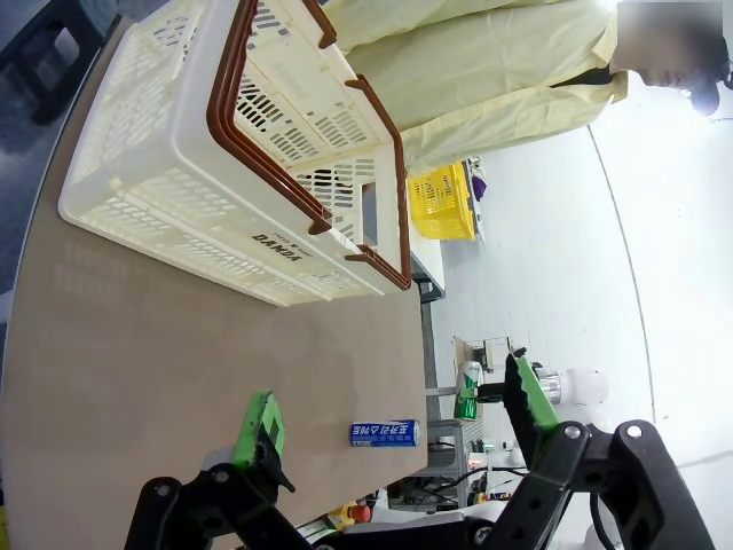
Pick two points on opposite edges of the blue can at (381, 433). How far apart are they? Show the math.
Actual size ≈ 13.4 cm
Edge pixels: (349, 433), (419, 433)
Size in pixels = 419 − 349 = 70 px
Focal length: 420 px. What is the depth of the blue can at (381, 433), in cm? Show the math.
Depth = focal length × actual size ÷ size in pixels = 420 × 13.4 ÷ 70 = 80.4 cm
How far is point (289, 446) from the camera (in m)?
0.581
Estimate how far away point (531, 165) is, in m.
4.595
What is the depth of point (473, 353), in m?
3.047
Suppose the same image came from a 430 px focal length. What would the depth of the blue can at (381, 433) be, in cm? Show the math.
Depth = focal length × actual size ÷ size in pixels = 430 × 13.4 ÷ 70 = 82.3 cm
